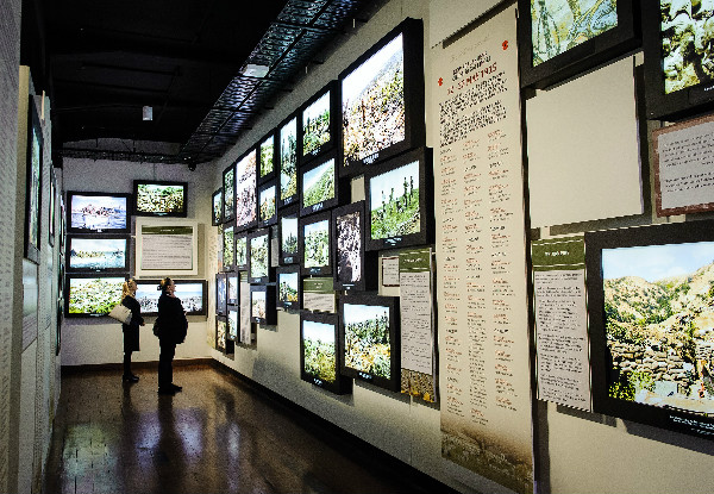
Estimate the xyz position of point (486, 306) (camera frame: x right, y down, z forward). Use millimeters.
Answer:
(736, 339, 3254)

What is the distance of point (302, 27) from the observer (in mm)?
5059

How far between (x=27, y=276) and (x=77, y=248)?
790 centimetres

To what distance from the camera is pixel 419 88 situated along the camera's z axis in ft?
13.1

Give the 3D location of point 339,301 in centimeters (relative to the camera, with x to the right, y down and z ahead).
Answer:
(-15, 48, 498)

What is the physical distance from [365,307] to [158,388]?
4.71 meters

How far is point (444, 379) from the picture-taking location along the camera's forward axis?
3627 millimetres

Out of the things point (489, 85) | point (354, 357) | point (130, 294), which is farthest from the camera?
point (130, 294)

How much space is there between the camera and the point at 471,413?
11.0 feet

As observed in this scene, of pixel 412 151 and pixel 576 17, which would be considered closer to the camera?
pixel 576 17

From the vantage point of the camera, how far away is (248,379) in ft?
26.6

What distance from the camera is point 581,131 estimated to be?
266cm

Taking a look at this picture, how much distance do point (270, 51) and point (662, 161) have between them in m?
4.18

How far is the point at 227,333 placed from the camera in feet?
28.9

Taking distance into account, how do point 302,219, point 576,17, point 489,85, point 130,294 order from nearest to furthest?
point 576,17
point 489,85
point 302,219
point 130,294

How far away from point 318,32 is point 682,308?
13.4ft

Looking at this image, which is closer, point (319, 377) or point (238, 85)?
point (319, 377)

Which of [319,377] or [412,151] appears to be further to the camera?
[319,377]

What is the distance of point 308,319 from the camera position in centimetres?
560

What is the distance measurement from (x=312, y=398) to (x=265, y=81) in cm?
347

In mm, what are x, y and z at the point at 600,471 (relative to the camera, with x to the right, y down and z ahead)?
(1098, 1015, 2574)

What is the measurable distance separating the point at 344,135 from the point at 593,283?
2903 mm

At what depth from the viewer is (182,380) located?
884cm
